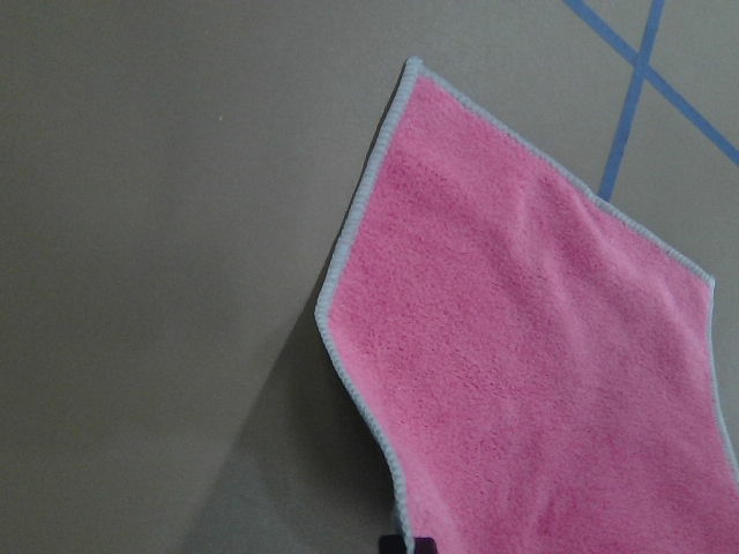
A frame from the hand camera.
Locate the towel with one point. If it isn't there, say "missing".
Answer:
(520, 347)
What is the distance between point (507, 529) and point (127, 432), measured point to point? Roughly is fine.
Answer:
17 cm
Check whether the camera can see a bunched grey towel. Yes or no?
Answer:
no
